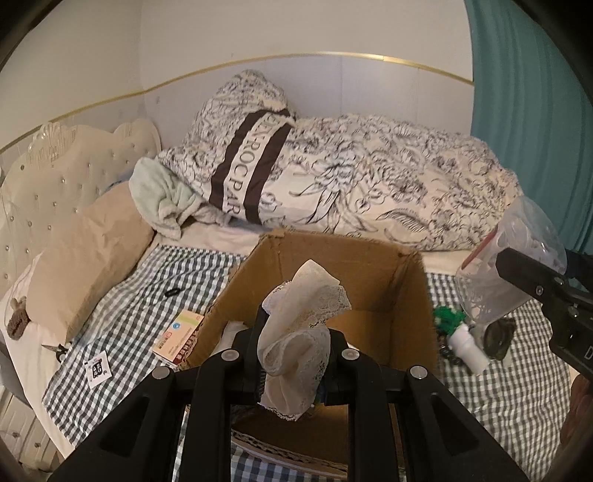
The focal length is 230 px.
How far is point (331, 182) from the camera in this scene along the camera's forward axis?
480 millimetres

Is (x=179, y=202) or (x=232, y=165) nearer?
(x=232, y=165)

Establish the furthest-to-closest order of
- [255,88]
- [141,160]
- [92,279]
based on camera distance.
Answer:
[255,88], [141,160], [92,279]

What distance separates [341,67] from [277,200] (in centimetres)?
92.8

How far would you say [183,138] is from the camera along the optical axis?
128.7cm

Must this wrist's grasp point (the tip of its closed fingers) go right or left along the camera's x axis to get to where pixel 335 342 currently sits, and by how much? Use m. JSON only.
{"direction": "right", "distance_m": 0.020}

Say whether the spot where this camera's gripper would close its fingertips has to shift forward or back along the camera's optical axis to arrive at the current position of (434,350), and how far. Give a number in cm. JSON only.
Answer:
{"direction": "forward", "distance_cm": 4.0}

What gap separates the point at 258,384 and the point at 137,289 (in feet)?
1.680

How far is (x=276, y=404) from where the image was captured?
7.9 cm

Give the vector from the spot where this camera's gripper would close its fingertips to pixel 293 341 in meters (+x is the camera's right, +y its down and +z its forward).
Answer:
(0.002, -0.004, -0.054)

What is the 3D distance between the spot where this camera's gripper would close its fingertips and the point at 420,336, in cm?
18.2

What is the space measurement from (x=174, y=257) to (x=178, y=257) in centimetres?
1.4

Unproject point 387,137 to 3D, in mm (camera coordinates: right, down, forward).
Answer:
(305, -358, 587)

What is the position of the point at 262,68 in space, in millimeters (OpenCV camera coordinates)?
(-135, -997, 919)

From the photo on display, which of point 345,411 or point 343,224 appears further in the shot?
point 343,224

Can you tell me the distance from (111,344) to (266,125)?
24.00 inches

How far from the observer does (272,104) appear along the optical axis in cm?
65.8

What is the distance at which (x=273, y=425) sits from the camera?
0.785ft

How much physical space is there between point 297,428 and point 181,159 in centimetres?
65.4

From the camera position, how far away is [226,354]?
78 mm

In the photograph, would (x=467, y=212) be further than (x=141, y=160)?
No

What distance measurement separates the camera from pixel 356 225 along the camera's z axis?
19.00 inches

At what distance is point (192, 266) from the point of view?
504 mm

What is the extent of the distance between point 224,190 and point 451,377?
59.3cm

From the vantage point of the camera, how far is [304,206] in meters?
0.480

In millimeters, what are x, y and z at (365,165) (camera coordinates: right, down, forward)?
(187, -214, 495)

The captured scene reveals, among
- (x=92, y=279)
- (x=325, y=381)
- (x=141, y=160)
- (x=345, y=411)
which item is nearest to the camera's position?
(x=325, y=381)
